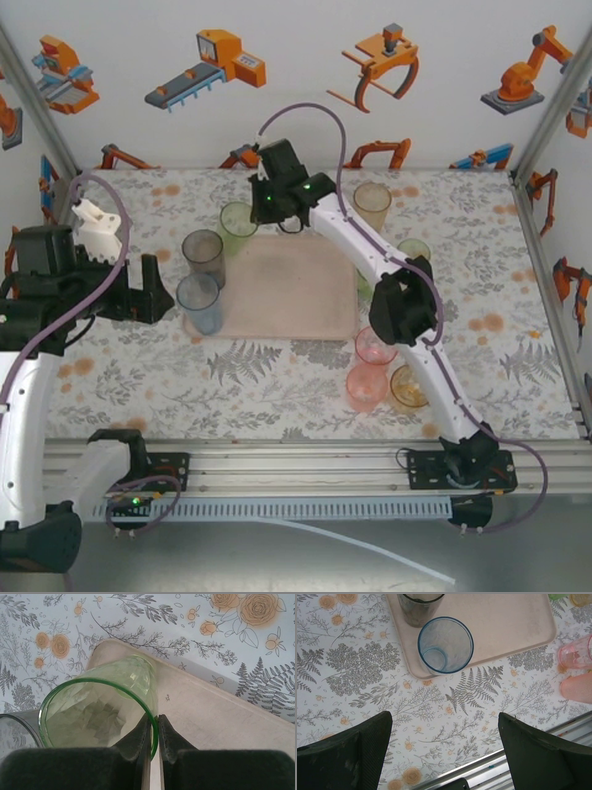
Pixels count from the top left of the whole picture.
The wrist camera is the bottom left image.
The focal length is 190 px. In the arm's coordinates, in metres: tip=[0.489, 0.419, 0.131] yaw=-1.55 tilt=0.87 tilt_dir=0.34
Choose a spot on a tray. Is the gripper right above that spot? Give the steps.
Tray: at (220, 723)
Spot straight below the gripper: (185, 703)
Offset right in the image ≈ 0.045 m
Offset up in the image ≈ -0.024 m
Image right, in the arm's axes = (cos(yaw), sin(yaw)) = (cos(-1.55), sin(-1.55)) = (0.021, -1.000)
Image up, in the arm's axes = (-sin(yaw), cos(yaw)) = (1.000, 0.021)
Move = offset right * image right + offset up * image up = 0.045 * (0.021, -1.000) + (-0.024) * (1.000, 0.021) = (-0.023, -0.046) m
Target = tip + move = (0.489, 0.419) + (-0.023, -0.046) = (0.466, 0.373) m
Length of the move = sqrt((-0.023)^2 + (-0.046)^2) = 0.051 m
Lined up (within 0.02 m)? 0.051 >= 0.02, so no
